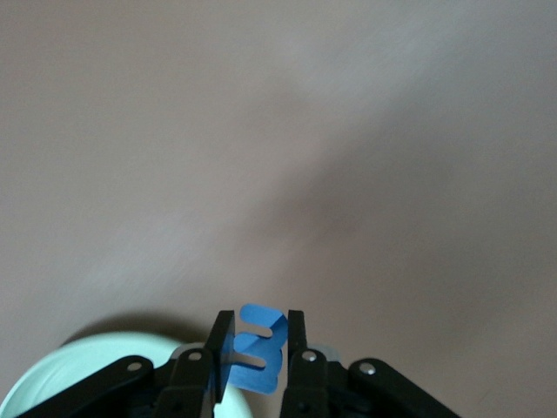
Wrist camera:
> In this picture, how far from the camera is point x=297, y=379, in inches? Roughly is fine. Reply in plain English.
4 in from the camera.
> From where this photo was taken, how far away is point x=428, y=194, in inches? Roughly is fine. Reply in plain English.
It's 11 in away.
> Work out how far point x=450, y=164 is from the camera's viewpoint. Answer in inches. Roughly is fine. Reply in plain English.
11 in or so.
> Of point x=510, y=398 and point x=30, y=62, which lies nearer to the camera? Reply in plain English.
Point x=30, y=62 is nearer the lens.
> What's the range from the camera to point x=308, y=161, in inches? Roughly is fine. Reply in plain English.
11 in or so.
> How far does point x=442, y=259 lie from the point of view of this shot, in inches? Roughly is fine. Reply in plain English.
Point x=442, y=259 sits about 11 in away.
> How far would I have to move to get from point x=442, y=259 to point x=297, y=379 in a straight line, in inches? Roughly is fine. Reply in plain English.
That's roughly 9 in.
